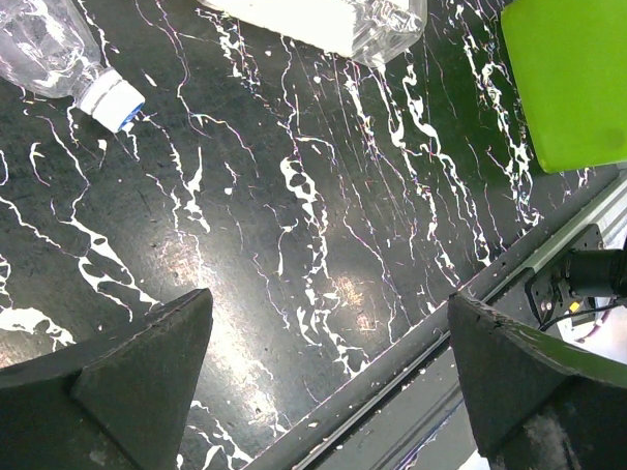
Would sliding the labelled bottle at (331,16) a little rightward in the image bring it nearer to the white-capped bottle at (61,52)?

no

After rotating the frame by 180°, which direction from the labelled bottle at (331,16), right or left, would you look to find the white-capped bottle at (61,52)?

right

